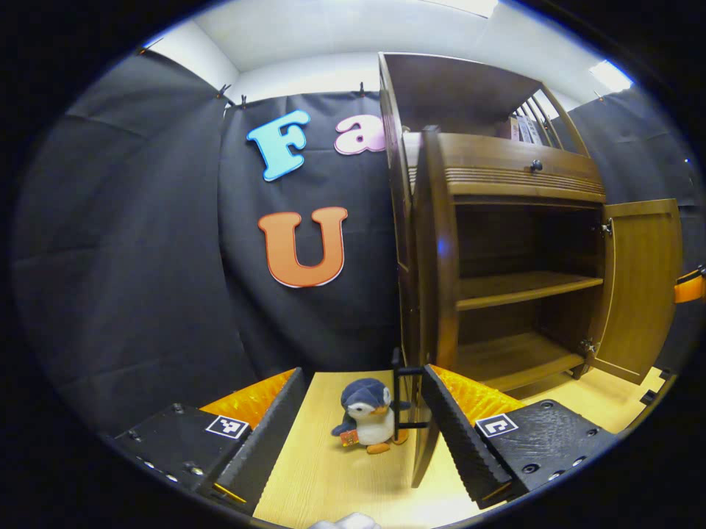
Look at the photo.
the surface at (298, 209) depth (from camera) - 776mm
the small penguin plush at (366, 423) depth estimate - 347mm
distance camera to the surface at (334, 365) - 804mm
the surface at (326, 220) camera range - 777mm
